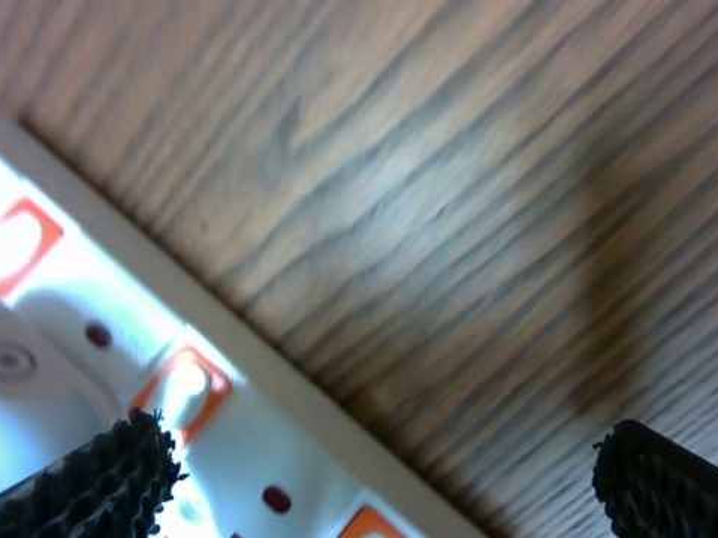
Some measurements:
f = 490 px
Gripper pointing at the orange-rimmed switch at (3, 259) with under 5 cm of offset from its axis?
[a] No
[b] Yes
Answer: [a]
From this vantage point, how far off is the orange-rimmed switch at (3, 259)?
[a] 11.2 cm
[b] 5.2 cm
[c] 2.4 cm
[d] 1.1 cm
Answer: [a]
